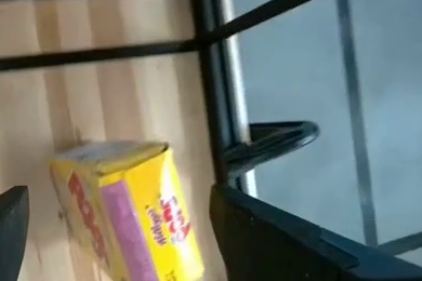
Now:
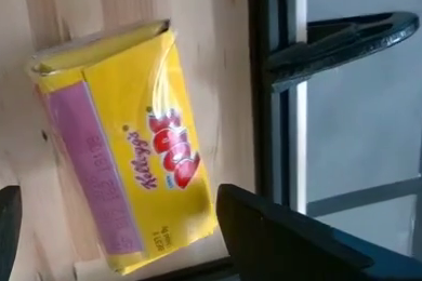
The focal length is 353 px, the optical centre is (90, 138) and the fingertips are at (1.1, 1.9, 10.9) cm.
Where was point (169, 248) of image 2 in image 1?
out of view
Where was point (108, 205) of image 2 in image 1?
[137, 257]
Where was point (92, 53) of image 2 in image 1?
[125, 162]
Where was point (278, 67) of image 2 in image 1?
[231, 160]
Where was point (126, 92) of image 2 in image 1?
[147, 185]
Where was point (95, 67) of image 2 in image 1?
[129, 171]
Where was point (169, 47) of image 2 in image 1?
[169, 158]
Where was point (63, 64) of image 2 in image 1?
[109, 169]
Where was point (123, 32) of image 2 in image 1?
[140, 149]
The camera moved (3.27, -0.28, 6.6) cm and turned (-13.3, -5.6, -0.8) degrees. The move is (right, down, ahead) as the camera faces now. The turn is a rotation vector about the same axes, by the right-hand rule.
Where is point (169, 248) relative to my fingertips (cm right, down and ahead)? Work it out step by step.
Match in image 1: out of view, so can't triangulate
Depth by eye ≈ 10.9 cm
Right of the camera = (x - centre x) * depth / focal length = (169 - 90) * 10.9 / 353 = 2.4 cm
Down from the camera = (y - centre y) * depth / focal length = (248 - 138) * 10.9 / 353 = 3.4 cm
Offset = (right, down, depth) - fingertips = (2.4, 3.4, 10.9) - (1.1, 1.9, 10.9) = (1.3, 1.5, 0.0) cm
Between the fingers? maybe
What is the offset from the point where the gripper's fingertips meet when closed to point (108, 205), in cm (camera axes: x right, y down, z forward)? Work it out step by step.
Match in image 1: (137, 257)
Lens distortion: small
Without the rotation = (137, 257) rotated by (13.3, 5.6, 0.8) degrees = (169, 173)
Parallax in x = 169 - 108 = 61 px
Pixels from centre = 169 - 90 = 79 px
Depth = (focal length * move right - pixels from centre * move ahead) / parallax = (353 * 3.27 - 79 * 6.6) / 61 = (1154.31 - 521.4) / 61 = 632.91 / 61 = 10.4 cm
Right of the camera = (x - centre x) * depth / focal length = (108 - 90) * 10.4 / 353 = 0.5 cm
Down from the camera = (y - centre y) * depth / focal length = (205 - 138) * 10.4 / 353 = 2.0 cm
Offset = (right, down, depth) - fingertips = (0.5, 2.0, 10.4) - (1.1, 1.9, 10.9) = (-0.6, 0.1, -0.5) cm
Between the fingers? yes
